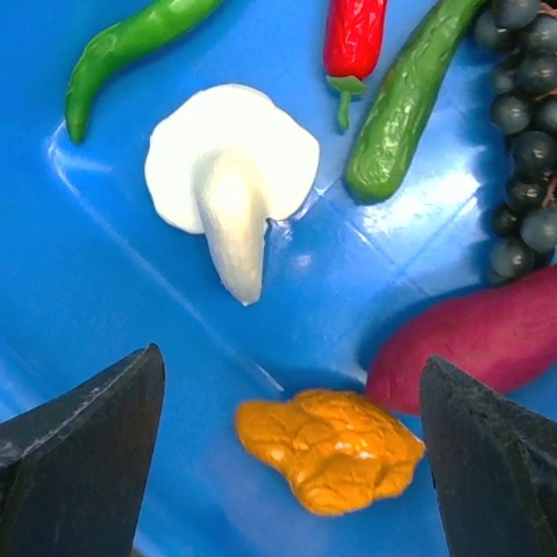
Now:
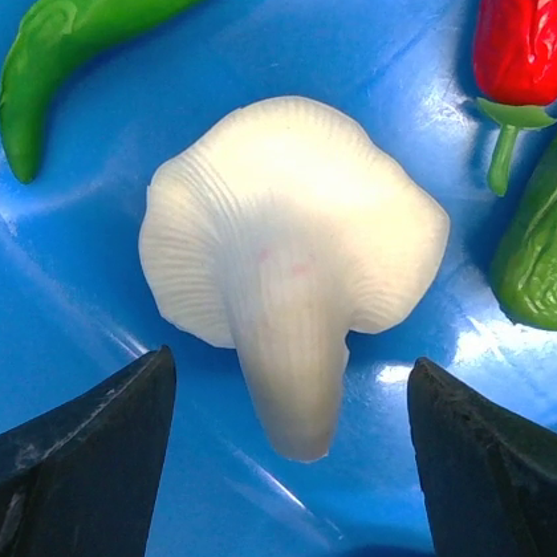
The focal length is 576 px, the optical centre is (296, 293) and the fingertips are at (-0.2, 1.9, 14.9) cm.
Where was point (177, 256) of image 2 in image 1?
[171, 171]
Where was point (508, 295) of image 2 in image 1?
[350, 177]
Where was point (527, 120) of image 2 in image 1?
[352, 87]
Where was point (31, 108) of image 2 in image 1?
[85, 96]
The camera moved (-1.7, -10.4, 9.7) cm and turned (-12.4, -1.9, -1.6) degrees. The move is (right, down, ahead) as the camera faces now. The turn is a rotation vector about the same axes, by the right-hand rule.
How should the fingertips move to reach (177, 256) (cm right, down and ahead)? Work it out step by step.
Match in image 1: (171, 171)
Lens distortion: small
Corrected for the turn = (171, 171) rotated by (12.4, 1.9, 1.6) degrees = (188, 30)
Parallax in y = 30 − 256 = -226 px
Pixels from centre = 30 − 293 = -263 px
Depth = (focal length × move down − pixels from centre × move ahead) ÷ parallax = (576 × (-10.4) − (-263) × 9.7) ÷ (-226) = (-5990.4 − (-2551.1)) ÷ (-226) = -3439.3 ÷ (-226) = 15.2 cm
Right of the camera = (x − centre x) × depth ÷ focal length = (177 − 296) × 15.2 ÷ 576 = -3.1 cm
Down from the camera = (y − centre y) × depth ÷ focal length = (256 − 293) × 15.2 ÷ 576 = -1.0 cm
From the fingertips = (right, down, depth) − fingertips = (-3.1, -1.0, 15.2) − (-0.2, 1.9, 14.9) = (-2.9, -2.9, 0.3) cm
Would closing now pinch that exact spot? no
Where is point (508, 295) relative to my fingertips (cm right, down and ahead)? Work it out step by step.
Match in image 1: (350, 177)
Lens distortion: small
Corrected for the turn = (350, 177) rotated by (12.4, 1.9, 1.6) degrees = (379, 40)
Parallax in y = 40 − 295 = -255 px
Pixels from centre = 40 − 293 = -253 px
Depth = (focal length × move down − pixels from centre × move ahead) ÷ parallax = (576 × (-10.4) − (-253) × 9.7) ÷ (-255) = (-5990.4 − (-2454.1)) ÷ (-255) = -3536.3 ÷ (-255) = 13.9 cm
Right of the camera = (x − centre x) × depth ÷ focal length = (508 − 296) × 13.9 ÷ 576 = 5.1 cm
Down from the camera = (y − centre y) × depth ÷ focal length = (295 − 293) × 13.9 ÷ 576 = 0.0 cm
From the fingertips = (right, down, depth) − fingertips = (5.1, 0.0, 13.9) − (-0.2, 1.9, 14.9) = (5.3, -1.9, -1.0) cm
Would closing now pinch that exact spot? no
